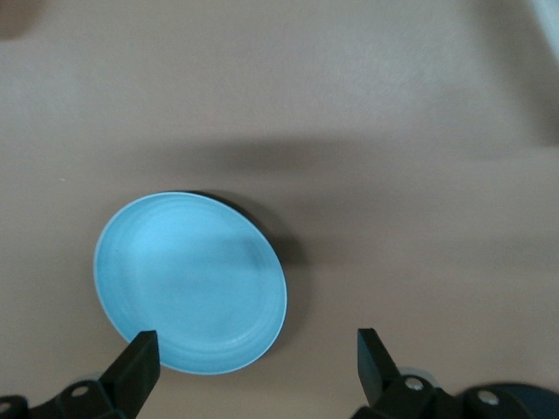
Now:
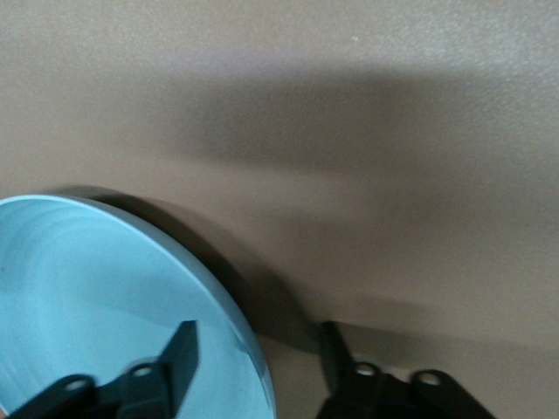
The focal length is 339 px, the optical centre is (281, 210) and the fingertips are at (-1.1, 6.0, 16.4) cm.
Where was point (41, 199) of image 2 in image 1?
[151, 196]
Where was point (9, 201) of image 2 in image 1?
[133, 203]
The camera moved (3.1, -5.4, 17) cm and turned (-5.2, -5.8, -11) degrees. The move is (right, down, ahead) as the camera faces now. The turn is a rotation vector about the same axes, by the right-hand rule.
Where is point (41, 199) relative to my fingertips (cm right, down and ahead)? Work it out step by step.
In image 1: (151, 196)
Lens distortion: small
Without the rotation = (151, 196) rotated by (5.2, 5.8, 11) degrees = (195, 145)
Parallax in x = 195 − 41 = 154 px
Pixels from centre = 195 − 281 = -86 px
Depth = (focal length × move right − pixels from centre × move ahead) ÷ parallax = (339 × 3.1 − (-86) × 17) ÷ 154 = (1050.9 − (-1462)) ÷ 154 = 2512.9 ÷ 154 = 16.3 cm
Right of the camera ≈ -11.7 cm
Down from the camera ≈ -0.6 cm
From the fingertips = (right, down, depth) − fingertips = (-11.7, -0.6, 16.3) − (-1.1, 6.0, 16.4) = (-10.6, -6.6, -0.1) cm
Between the fingers? no
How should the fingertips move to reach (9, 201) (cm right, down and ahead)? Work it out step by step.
In image 1: (133, 203)
Lens distortion: small
Without the rotation = (133, 203) rotated by (5.2, 5.8, 11) degrees = (178, 149)
Parallax in x = 178 − 9 = 169 px
Pixels from centre = 178 − 281 = -103 px
Depth = (focal length × move right − pixels from centre × move ahead) ÷ parallax = (339 × 3.1 − (-103) × 17) ÷ 169 = (1050.9 − (-1751)) ÷ 169 = 2801.9 ÷ 169 = 16.6 cm
Right of the camera ≈ -13.5 cm
Down from the camera ≈ -0.5 cm
From the fingertips = (right, down, depth) − fingertips = (-13.5, -0.5, 16.6) − (-1.1, 6.0, 16.4) = (-12.4, -6.5, 0.2) cm
Between the fingers? no
